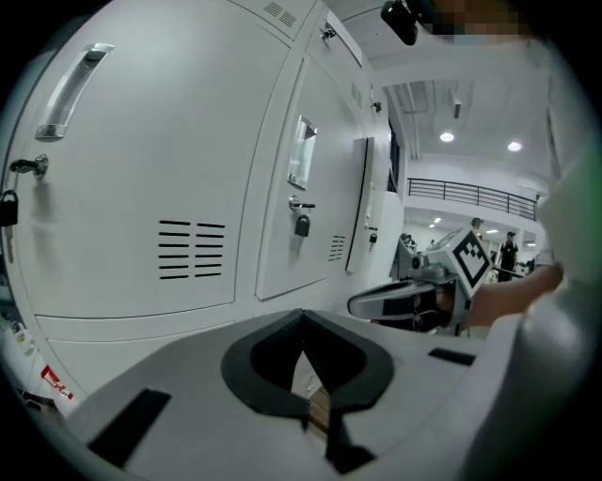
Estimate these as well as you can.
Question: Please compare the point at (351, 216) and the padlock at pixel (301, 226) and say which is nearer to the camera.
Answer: the padlock at pixel (301, 226)

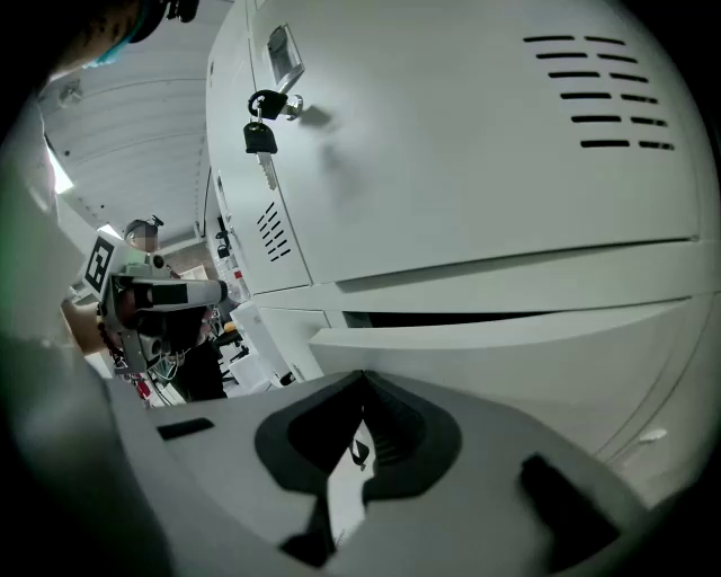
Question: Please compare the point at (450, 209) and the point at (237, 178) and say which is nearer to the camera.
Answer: the point at (450, 209)

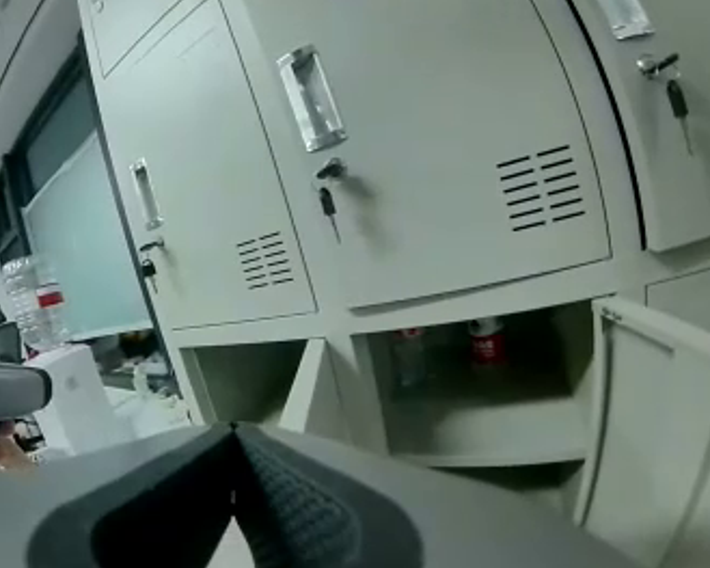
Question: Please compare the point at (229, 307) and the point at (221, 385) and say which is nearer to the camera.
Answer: the point at (229, 307)

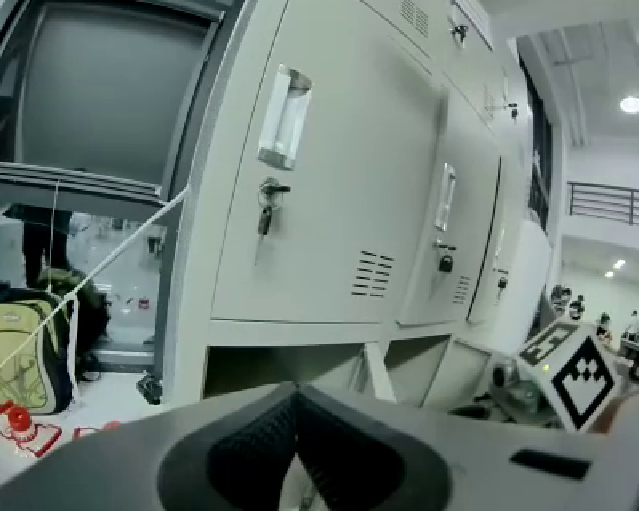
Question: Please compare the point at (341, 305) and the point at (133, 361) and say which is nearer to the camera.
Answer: the point at (341, 305)

